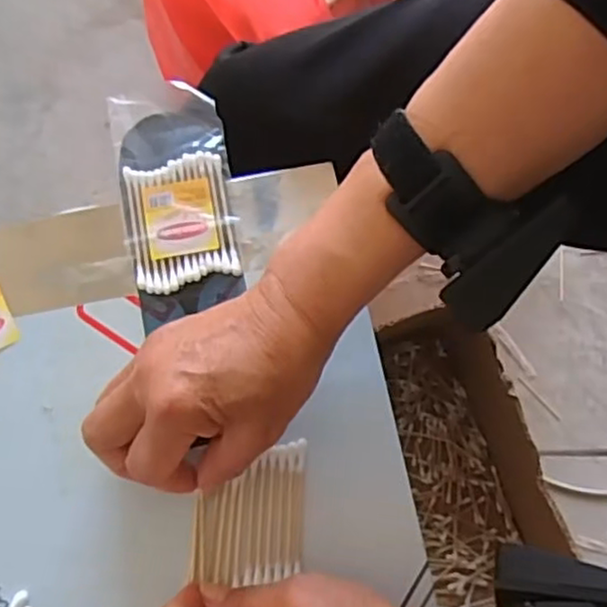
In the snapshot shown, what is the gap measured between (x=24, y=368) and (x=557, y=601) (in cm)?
29.4

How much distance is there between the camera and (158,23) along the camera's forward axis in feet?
2.47

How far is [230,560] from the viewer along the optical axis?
35.1 cm

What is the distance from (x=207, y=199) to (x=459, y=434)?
50.9cm

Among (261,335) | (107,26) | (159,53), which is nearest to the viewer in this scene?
(261,335)

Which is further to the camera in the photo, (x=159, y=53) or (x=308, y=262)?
(x=159, y=53)

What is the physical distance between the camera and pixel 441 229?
30.2 centimetres

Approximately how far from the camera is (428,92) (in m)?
0.29

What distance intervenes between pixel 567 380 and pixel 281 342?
0.62 m

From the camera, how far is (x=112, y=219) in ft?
1.29

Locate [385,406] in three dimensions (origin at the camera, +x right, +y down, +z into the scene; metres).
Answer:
(0.045, 0.056, 0.376)

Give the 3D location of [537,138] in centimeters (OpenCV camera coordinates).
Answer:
(9.6, -6.8, 28.1)

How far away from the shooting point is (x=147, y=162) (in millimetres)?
395

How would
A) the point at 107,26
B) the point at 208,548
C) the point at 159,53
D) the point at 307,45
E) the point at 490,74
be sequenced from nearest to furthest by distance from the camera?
the point at 490,74 < the point at 208,548 < the point at 307,45 < the point at 159,53 < the point at 107,26

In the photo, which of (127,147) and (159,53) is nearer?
(127,147)

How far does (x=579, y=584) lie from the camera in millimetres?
320

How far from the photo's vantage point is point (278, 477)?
36.0cm

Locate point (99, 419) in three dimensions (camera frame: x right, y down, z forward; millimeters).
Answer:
(-96, 55, 320)

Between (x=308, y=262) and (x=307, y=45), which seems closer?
(x=308, y=262)

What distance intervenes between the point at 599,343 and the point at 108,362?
2.148 feet

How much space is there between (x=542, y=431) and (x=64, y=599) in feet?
2.02

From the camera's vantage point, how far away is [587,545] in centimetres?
78.7

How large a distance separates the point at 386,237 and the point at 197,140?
155 millimetres
